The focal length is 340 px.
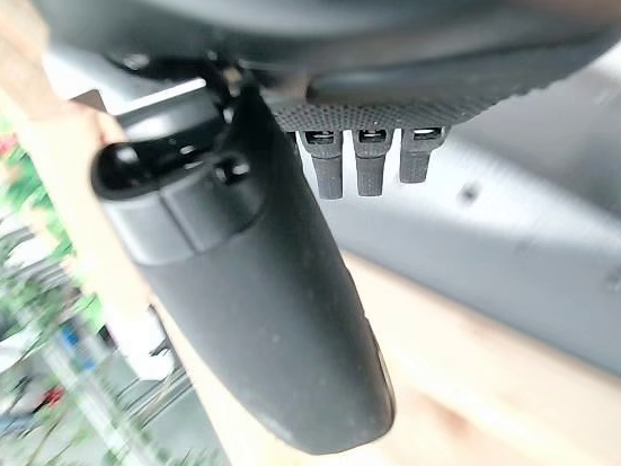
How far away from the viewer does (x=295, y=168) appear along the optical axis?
6.6 cm

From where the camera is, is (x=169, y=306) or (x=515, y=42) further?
(x=169, y=306)

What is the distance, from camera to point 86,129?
40.5cm

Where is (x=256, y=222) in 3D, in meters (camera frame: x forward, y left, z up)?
(0.057, 0.009, 0.002)

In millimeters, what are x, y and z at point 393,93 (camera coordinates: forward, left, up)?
(60, -15, 25)

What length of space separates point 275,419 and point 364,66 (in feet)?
0.26

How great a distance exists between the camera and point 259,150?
5.7 centimetres

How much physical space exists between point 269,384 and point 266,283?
0.03 metres

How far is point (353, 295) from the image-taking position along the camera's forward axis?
0.271ft

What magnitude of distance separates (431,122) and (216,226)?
5.8 centimetres

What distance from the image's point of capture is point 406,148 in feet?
0.41

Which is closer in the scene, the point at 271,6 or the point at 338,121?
the point at 271,6

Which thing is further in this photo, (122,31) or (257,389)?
(257,389)

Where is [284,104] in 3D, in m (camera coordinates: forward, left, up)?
(0.070, 0.005, 0.027)

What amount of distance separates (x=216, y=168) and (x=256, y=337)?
3.5cm

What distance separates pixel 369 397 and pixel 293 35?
0.09 metres

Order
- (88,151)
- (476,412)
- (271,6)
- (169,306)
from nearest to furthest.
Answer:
1. (271,6)
2. (169,306)
3. (476,412)
4. (88,151)

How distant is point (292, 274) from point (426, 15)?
0.150 ft

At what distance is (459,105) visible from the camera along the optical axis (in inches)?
2.71

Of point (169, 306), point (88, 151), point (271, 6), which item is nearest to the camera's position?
point (271, 6)

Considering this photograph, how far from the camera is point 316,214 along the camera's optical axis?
0.07 m

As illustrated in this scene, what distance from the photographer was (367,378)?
88 mm

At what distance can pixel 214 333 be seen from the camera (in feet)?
0.22
